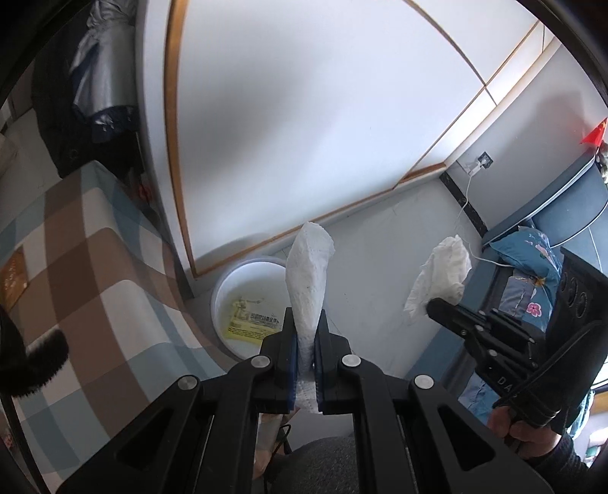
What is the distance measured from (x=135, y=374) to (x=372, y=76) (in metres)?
0.410

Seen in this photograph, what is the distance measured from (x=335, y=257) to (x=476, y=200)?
114.5 centimetres

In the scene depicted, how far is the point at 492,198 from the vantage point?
41.93 inches

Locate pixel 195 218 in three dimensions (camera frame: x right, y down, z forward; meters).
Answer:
(-0.151, -0.057, 0.304)

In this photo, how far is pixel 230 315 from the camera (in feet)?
1.777

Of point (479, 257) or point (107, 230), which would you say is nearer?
point (107, 230)

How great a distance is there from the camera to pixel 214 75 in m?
0.134

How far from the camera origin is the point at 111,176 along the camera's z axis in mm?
213

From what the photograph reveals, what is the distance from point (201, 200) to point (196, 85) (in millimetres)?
164

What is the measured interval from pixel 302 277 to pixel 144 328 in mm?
145

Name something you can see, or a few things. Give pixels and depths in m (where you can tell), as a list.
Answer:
- blue bed (532, 266)
- rolled white paper towel (307, 274): 0.106 m
- table (95, 274)
- yellow wrapper (247, 321): 0.551 m
- white round bin (243, 281): 0.484 m

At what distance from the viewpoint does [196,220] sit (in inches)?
12.14

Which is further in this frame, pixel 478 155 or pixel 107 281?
pixel 478 155

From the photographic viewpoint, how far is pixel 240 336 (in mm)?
535

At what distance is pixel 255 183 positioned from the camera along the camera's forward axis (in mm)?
324

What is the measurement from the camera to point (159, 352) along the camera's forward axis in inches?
5.88

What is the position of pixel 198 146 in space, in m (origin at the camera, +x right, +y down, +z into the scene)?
(-0.104, -0.112, 0.197)

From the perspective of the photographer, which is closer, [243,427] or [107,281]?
[243,427]
